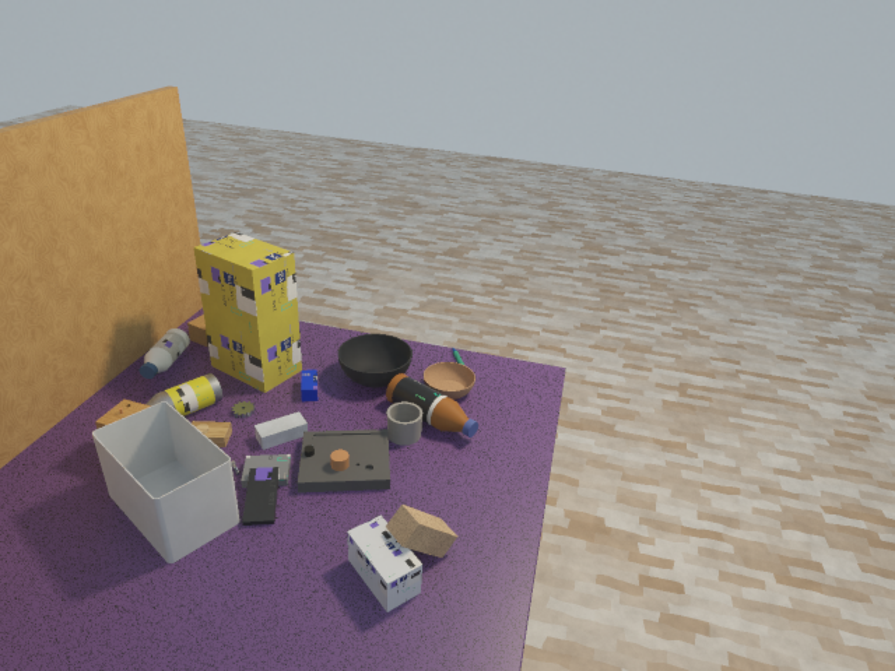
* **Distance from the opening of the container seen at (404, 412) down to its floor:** 4 centimeters
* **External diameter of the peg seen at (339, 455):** 3 centimeters
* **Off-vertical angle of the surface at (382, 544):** 90 deg
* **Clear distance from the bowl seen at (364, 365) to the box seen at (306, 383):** 5 centimeters
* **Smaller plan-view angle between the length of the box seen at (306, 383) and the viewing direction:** 12 deg
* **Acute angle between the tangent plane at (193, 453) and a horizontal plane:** 90 deg
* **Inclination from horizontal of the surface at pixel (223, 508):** 90 deg
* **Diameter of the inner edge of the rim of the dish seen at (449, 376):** 10 centimeters
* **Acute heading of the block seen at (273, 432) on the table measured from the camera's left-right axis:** 33 deg
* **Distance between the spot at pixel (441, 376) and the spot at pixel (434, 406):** 17 centimeters
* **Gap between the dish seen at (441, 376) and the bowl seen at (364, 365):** 3 centimeters
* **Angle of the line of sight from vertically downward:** 60 deg
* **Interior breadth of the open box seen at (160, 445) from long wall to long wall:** 11 centimeters
